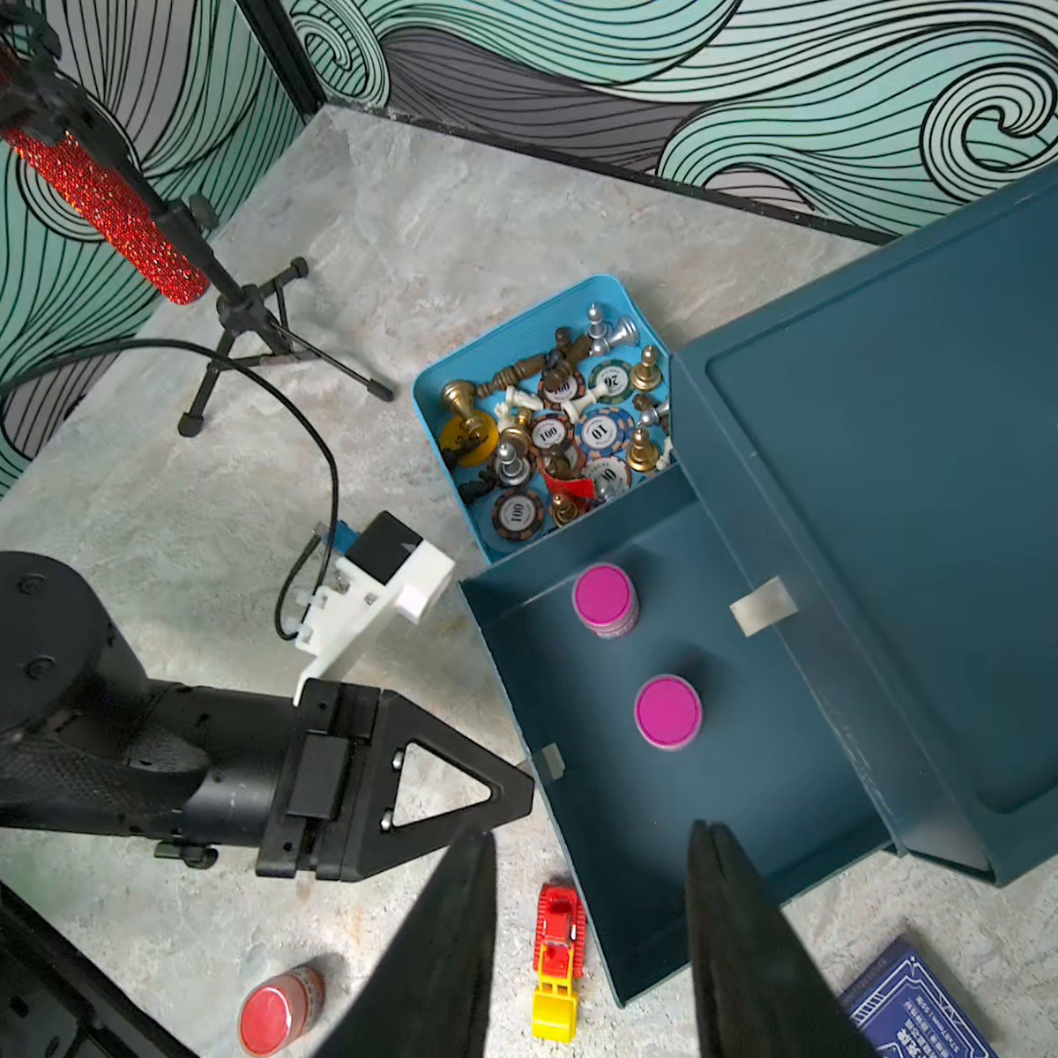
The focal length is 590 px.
Q: Can you tell whether the magenta-lidded jar located at (605, 597) is broader than 5cm? (yes/no)
A: no
